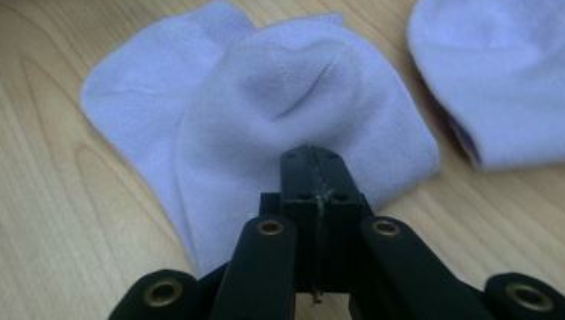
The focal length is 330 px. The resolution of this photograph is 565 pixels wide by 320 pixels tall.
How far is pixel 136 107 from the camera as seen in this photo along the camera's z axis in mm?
119

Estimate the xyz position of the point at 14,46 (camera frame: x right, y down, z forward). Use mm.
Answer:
(-110, -47, 132)

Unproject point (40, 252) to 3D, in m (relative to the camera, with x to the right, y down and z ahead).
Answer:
(-0.076, 0.029, 0.101)

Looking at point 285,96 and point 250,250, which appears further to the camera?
point 285,96

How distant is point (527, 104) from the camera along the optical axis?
0.109 metres

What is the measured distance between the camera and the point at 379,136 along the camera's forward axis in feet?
0.303

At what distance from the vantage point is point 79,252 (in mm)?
102

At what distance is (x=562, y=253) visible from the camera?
0.112 meters

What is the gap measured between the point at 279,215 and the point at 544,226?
10.0cm

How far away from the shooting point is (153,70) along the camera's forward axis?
0.126 meters

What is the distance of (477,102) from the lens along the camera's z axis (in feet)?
0.362

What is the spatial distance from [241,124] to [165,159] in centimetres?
4.0

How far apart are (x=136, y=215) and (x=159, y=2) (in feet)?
0.320

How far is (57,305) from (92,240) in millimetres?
20

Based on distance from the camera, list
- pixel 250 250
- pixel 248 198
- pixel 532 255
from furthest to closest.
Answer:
pixel 532 255 → pixel 248 198 → pixel 250 250

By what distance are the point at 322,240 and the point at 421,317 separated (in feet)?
0.103

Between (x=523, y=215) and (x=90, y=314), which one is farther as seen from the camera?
(x=523, y=215)

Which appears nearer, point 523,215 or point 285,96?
point 285,96

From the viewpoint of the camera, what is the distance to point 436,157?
95mm

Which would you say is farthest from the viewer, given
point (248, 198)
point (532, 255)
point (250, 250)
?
point (532, 255)

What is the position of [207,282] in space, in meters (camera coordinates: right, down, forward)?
(-0.014, 0.023, 0.062)

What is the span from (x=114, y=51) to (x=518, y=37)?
163mm

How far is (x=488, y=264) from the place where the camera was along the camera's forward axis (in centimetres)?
10.9
